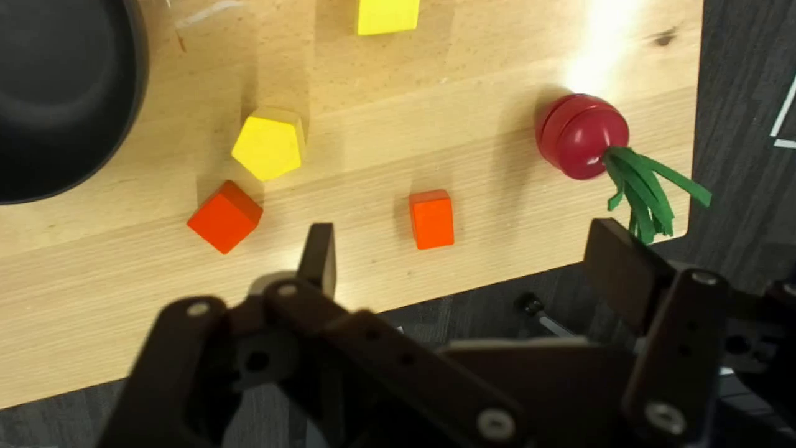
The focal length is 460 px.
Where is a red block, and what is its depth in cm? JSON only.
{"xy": [225, 217], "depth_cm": 32.2}
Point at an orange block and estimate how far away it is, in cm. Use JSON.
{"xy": [432, 220], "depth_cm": 34.0}
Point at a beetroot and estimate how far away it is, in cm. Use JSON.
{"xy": [581, 137], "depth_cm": 29.4}
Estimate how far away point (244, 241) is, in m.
0.356
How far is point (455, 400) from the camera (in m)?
0.070
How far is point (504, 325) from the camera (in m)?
1.371
